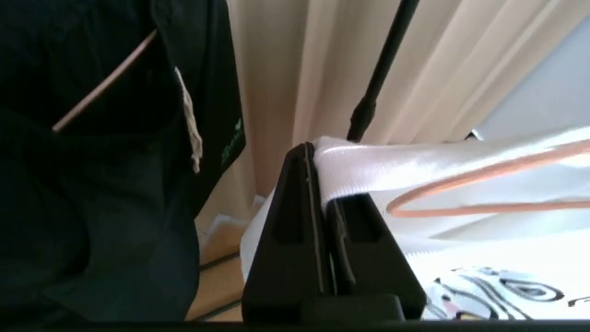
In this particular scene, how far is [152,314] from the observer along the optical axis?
422 mm

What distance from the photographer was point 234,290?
1081 mm

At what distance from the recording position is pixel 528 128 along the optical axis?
1159 mm

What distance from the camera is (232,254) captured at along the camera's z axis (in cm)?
115.0
